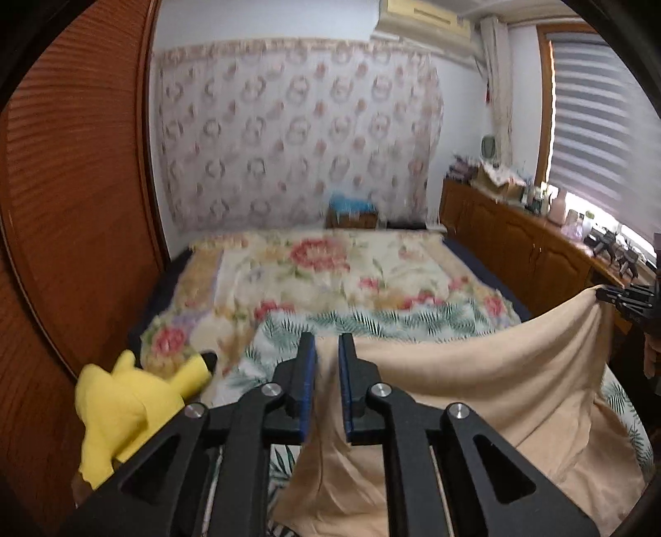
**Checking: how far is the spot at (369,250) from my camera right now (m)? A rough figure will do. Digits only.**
1.2

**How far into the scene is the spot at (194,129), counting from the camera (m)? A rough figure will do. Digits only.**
1.4

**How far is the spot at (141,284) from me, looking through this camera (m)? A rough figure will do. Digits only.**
0.8

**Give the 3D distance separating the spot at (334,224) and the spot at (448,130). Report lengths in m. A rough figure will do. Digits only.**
1.3

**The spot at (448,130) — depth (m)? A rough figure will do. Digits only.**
1.8

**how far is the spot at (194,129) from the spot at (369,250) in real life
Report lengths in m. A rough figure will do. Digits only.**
1.5

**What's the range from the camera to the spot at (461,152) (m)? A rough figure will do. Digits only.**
1.9

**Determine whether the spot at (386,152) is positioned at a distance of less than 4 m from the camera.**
Yes.

